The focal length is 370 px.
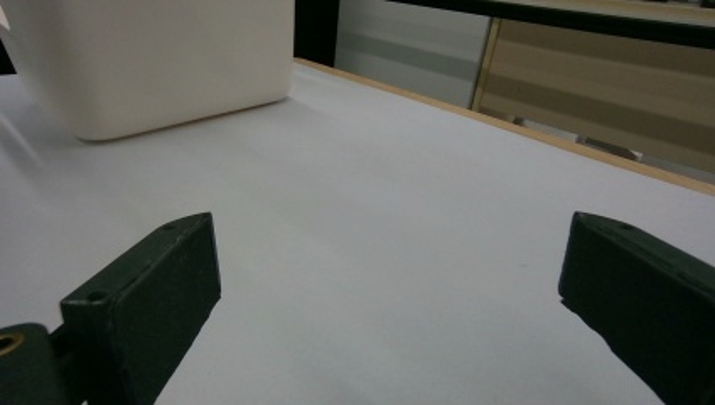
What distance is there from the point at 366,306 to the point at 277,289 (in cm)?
4.9

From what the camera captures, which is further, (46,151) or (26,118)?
(26,118)

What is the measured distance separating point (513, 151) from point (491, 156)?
0.033 meters

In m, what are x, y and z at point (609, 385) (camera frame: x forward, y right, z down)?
(0.163, 0.114, 0.082)

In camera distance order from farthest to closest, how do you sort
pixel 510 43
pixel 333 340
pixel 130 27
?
pixel 510 43 → pixel 130 27 → pixel 333 340

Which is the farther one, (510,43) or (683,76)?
(510,43)

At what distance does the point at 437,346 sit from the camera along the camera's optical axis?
0.573 ft

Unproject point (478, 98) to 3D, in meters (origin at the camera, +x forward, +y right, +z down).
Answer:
(1.511, 0.505, -0.433)

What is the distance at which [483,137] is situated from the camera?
0.407m

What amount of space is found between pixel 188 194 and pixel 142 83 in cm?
12.7

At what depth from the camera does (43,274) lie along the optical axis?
0.637 ft

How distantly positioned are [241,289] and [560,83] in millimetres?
1425

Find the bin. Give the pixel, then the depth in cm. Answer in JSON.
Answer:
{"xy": [159, 64], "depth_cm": 32.0}

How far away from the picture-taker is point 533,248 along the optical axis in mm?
244

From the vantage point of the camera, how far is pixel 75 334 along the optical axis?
57 millimetres

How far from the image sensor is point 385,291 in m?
0.202

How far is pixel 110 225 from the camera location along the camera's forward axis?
0.763 ft

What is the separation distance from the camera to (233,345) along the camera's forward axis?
0.167 meters
